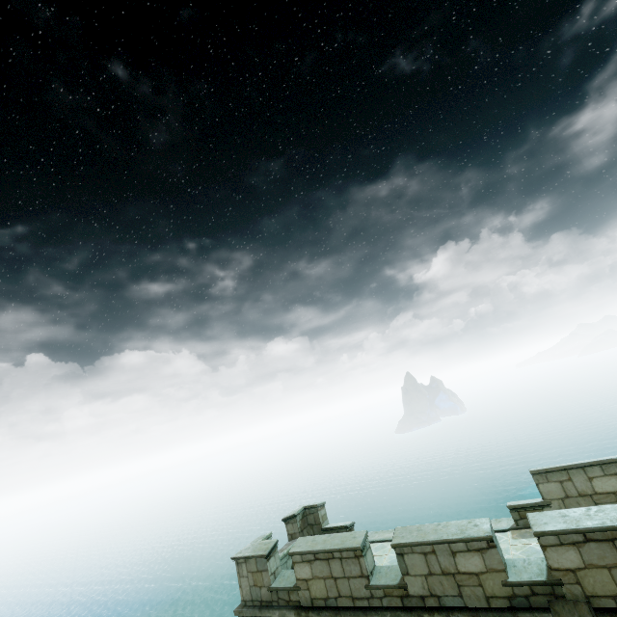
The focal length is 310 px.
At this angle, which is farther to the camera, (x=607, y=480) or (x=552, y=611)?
(x=607, y=480)

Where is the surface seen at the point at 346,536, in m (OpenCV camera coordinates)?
(1.01, 6.07, 8.22)

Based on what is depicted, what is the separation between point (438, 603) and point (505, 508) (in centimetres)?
8231

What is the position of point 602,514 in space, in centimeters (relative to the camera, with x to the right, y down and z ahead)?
(562, 394, 591)

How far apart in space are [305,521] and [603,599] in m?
8.78

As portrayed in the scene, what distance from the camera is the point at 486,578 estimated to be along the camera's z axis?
636 centimetres

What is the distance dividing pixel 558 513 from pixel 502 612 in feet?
7.29

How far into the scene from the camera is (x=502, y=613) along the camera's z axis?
6.05m

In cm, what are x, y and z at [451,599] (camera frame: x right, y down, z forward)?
(306, 621, 659)

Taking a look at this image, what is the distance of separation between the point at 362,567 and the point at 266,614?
3294 mm

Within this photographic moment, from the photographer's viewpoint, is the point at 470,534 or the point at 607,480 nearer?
the point at 470,534

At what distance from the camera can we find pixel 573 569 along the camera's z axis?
5.77m

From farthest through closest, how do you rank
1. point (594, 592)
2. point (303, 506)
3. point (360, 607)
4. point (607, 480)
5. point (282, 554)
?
point (303, 506), point (282, 554), point (607, 480), point (360, 607), point (594, 592)

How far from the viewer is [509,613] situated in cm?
600

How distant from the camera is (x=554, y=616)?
18.5 ft

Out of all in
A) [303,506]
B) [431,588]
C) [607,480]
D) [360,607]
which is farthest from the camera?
[303,506]

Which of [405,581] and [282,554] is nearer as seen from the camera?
[405,581]

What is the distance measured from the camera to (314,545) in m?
8.37

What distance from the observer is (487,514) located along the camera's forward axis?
68000mm

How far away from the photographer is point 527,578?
607 cm

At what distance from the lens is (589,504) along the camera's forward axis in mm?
8234

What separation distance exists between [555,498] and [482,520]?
342 cm

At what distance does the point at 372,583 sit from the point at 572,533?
4449 millimetres
